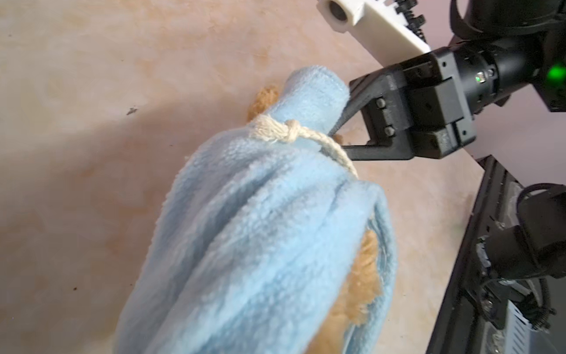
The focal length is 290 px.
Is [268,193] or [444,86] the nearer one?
[268,193]

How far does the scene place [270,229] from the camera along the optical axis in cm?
7.1

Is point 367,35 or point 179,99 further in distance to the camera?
point 179,99

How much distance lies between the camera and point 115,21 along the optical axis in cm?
38.4

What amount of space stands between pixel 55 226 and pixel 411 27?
331 millimetres

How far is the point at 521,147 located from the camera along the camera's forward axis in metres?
0.665

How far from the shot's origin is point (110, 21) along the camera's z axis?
380 millimetres

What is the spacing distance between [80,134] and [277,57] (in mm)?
338

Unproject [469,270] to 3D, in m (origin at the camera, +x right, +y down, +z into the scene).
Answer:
(0.273, 0.125, 0.451)

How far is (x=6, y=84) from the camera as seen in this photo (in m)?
0.281

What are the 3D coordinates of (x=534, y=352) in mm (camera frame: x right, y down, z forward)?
(346, 223, 436)

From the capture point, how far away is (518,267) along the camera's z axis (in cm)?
42.9

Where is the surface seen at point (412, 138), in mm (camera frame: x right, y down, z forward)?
(97, -28, 220)

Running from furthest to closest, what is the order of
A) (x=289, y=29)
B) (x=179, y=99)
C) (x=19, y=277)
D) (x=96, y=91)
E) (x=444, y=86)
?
(x=289, y=29) → (x=179, y=99) → (x=96, y=91) → (x=19, y=277) → (x=444, y=86)

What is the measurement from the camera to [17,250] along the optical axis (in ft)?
0.756

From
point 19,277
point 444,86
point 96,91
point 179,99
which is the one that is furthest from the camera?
point 179,99

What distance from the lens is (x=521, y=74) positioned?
227 millimetres

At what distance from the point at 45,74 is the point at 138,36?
129 mm

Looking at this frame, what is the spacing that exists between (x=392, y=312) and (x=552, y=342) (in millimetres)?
293

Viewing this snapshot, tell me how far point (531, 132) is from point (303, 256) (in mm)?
789

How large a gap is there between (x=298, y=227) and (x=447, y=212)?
52.3 centimetres

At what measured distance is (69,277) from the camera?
0.238 meters

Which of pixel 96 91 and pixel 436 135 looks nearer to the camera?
pixel 436 135
